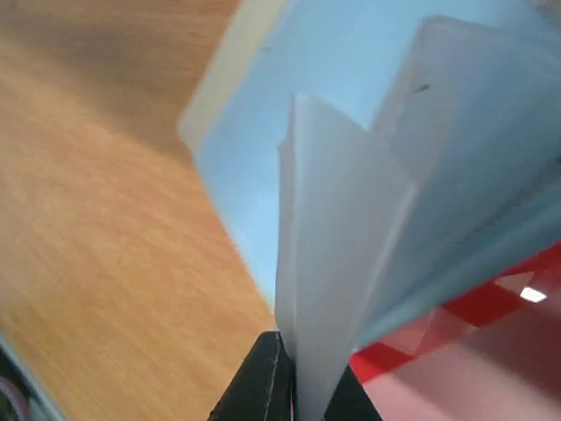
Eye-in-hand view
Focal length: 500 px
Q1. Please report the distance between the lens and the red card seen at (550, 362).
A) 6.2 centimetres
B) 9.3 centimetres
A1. B

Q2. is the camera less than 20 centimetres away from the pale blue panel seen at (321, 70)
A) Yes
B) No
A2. A

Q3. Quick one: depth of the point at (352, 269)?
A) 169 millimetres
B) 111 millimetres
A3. B

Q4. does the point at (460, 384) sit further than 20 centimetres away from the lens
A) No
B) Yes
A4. A

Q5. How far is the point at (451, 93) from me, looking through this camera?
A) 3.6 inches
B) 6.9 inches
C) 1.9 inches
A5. A

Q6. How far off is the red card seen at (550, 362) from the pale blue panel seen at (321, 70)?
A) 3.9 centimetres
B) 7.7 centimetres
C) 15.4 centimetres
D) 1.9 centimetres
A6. B

